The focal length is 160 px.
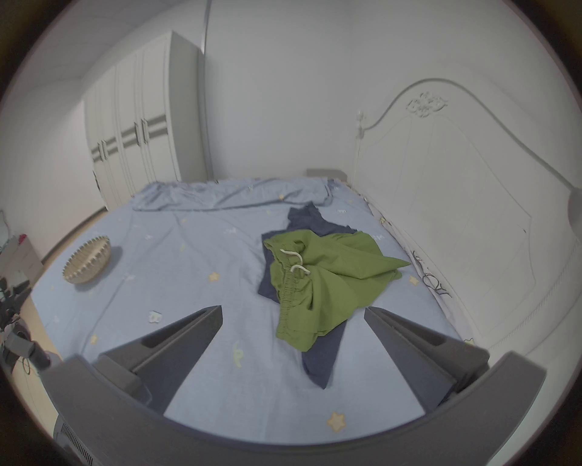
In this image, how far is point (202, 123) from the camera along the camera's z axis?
1365mm

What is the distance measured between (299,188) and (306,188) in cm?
4.5

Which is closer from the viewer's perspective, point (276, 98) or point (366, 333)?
point (366, 333)

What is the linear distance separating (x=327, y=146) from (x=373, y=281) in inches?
61.43

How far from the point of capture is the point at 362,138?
933 mm

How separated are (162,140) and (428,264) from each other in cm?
196.1

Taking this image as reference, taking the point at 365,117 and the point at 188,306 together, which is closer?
the point at 188,306

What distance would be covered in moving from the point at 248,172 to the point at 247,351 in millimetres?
1777

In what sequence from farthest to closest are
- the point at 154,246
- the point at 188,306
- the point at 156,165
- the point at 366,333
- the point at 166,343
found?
1. the point at 156,165
2. the point at 154,246
3. the point at 188,306
4. the point at 366,333
5. the point at 166,343

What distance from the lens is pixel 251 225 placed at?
2.162 feet

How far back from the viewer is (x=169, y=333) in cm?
5.0

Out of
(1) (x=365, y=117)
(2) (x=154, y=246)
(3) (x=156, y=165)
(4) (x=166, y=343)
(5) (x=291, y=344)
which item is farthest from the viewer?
(3) (x=156, y=165)

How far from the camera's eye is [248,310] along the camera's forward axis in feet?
1.120

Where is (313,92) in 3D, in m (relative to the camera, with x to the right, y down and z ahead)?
(0.223, -1.391, 1.225)

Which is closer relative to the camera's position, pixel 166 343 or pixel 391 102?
pixel 166 343

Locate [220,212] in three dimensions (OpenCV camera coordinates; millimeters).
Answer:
(-356, -106, 759)

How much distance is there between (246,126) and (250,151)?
276 mm

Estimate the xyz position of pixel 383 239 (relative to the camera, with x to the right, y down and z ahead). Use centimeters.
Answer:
(38.4, 2.5, 59.1)

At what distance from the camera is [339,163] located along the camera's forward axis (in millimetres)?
1623

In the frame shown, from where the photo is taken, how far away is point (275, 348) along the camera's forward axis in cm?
27.1

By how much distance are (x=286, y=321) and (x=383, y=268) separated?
301 mm

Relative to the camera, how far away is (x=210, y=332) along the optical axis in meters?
0.074

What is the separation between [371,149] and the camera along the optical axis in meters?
0.825
